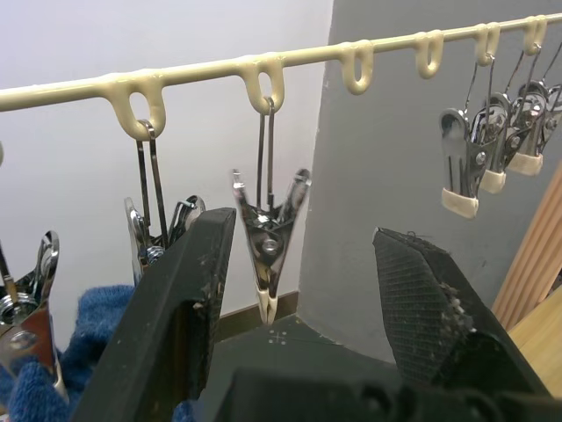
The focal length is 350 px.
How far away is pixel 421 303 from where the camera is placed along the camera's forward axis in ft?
0.249

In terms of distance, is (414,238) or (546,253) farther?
(546,253)

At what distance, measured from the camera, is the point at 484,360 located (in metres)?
0.063

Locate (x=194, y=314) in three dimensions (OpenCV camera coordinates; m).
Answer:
(-0.016, 0.020, 0.065)

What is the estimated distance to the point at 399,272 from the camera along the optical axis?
8.9cm

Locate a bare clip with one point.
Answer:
(268, 256)

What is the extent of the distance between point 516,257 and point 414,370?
519mm

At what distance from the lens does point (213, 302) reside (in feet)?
0.219

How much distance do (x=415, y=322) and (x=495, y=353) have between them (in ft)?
0.057

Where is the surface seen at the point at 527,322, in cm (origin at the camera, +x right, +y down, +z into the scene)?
(30.1, 13.8, 41.8)

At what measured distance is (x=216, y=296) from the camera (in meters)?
0.069

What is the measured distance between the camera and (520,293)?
1.553 feet

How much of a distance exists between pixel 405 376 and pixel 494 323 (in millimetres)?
24

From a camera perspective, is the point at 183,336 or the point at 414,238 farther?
the point at 414,238

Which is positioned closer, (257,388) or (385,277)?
(257,388)

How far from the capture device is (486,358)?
2.46 inches

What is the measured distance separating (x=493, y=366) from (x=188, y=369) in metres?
0.057

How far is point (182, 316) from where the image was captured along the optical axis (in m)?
0.064
